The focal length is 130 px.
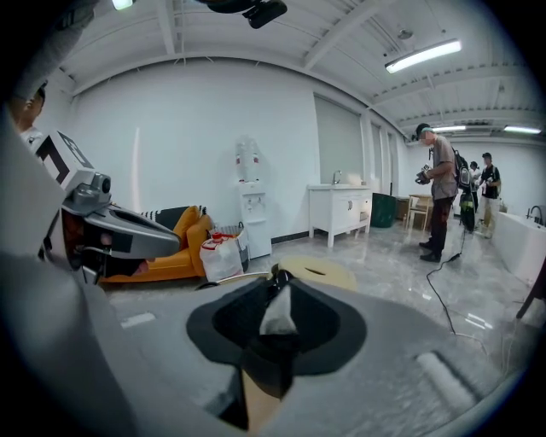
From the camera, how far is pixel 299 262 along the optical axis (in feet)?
1.233

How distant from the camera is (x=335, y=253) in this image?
145.6 cm

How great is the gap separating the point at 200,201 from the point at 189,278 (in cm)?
84.8

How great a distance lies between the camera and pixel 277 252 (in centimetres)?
159.6

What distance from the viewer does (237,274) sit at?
826 millimetres

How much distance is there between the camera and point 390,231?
1869 millimetres

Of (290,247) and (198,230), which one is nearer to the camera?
(198,230)

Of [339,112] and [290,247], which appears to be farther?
[339,112]

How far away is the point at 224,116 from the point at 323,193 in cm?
157.5

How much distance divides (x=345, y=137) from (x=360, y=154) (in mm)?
606

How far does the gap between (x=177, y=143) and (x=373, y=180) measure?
372.0 cm

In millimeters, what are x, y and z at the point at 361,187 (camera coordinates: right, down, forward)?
(1247, -409, 1646)

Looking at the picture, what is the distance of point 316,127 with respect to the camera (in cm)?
175.9

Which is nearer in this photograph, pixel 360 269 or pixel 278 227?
pixel 360 269

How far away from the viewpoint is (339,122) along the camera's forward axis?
2.027 m

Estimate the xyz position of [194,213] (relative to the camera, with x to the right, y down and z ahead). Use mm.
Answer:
(-623, -14, 899)

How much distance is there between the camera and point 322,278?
303 mm

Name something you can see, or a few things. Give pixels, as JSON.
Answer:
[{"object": "white tea bag", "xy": [279, 314]}]
